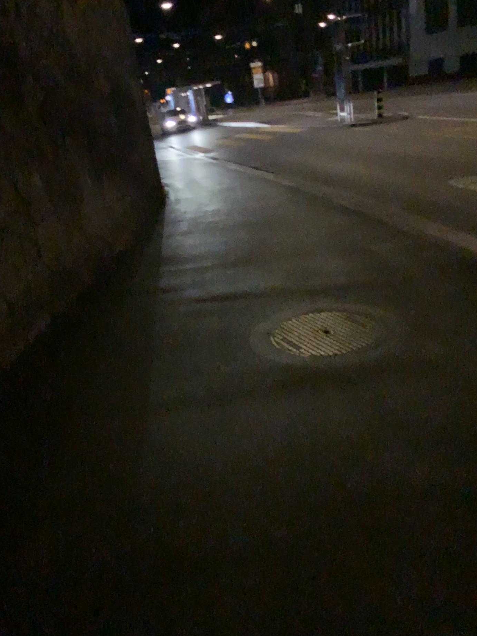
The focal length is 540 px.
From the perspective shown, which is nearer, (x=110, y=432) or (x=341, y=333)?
(x=110, y=432)

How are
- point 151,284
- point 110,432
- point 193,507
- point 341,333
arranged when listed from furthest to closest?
point 151,284
point 341,333
point 110,432
point 193,507

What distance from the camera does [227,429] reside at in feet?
8.44

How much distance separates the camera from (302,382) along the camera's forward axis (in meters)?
2.93

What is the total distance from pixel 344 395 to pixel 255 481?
78cm

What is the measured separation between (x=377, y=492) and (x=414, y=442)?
36 cm

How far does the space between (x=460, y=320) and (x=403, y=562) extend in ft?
6.85

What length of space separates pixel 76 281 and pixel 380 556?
3687 mm

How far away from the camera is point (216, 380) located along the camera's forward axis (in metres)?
3.06

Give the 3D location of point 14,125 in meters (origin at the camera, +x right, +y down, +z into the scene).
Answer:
(-1.65, -1.41, 3.99)

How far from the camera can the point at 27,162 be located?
416 cm

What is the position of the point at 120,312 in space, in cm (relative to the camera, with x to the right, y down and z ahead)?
(-92, -4, 425)

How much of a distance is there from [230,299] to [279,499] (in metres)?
2.34

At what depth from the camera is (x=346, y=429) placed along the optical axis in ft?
8.10

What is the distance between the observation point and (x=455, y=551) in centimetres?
176

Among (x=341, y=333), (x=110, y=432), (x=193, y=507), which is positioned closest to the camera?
(x=193, y=507)

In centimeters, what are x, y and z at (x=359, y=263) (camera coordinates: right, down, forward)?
(106, -48, 475)

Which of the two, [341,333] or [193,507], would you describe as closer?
[193,507]

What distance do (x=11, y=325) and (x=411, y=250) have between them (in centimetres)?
342

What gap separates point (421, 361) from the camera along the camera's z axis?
3.00 m

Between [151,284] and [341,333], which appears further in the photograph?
[151,284]

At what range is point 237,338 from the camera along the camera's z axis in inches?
140

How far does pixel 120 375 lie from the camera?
10.7 ft
